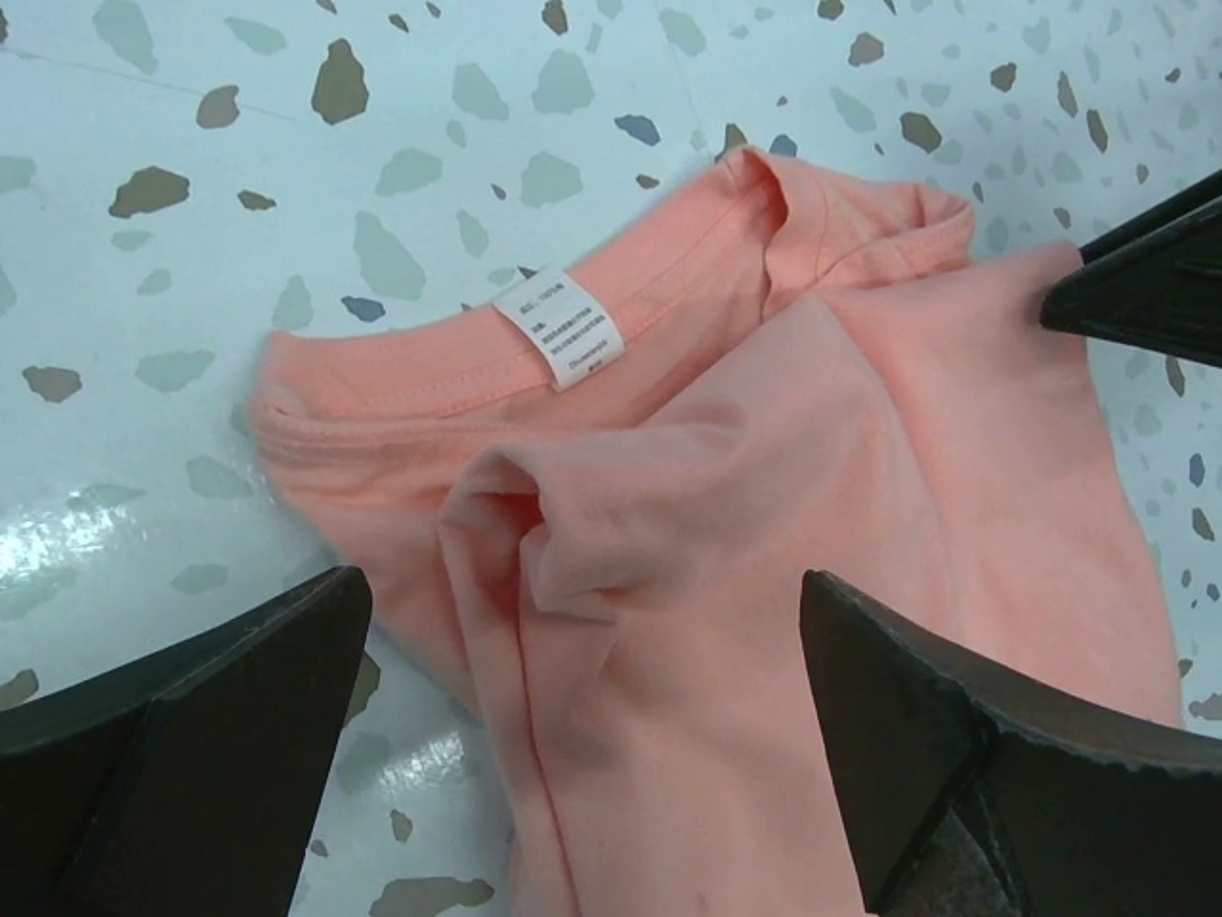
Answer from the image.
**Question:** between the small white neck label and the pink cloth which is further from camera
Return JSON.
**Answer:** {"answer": "small white neck label"}

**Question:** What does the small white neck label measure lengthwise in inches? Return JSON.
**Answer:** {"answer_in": 1.3}

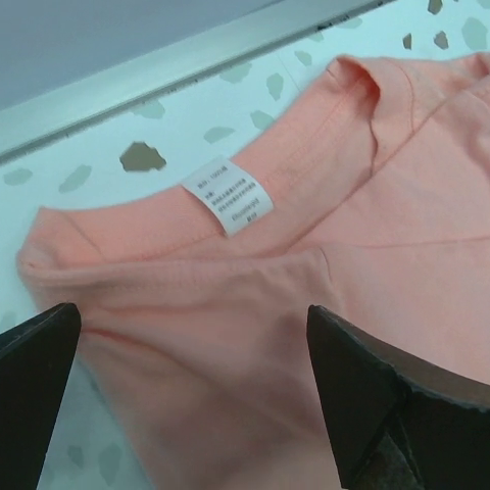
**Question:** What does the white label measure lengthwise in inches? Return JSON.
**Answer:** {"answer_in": 1.3}

